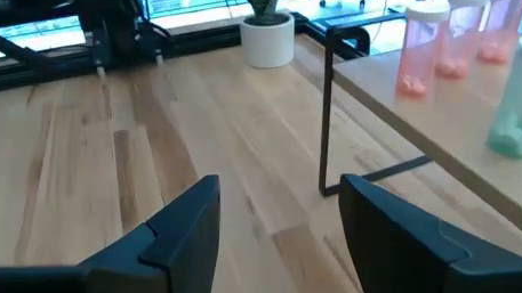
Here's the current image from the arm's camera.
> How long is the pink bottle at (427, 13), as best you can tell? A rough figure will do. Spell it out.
six centimetres
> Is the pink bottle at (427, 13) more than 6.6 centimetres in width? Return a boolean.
false
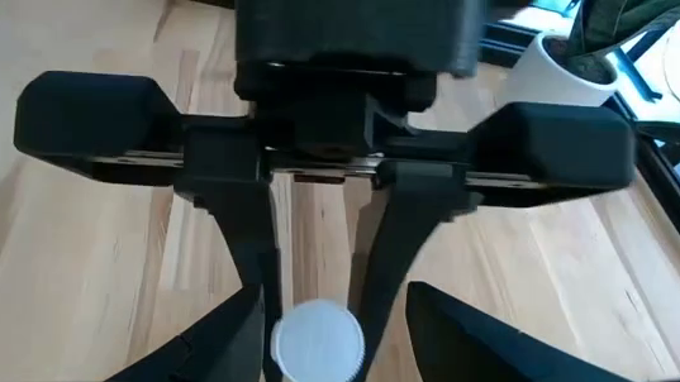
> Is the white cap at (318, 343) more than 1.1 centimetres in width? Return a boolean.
true
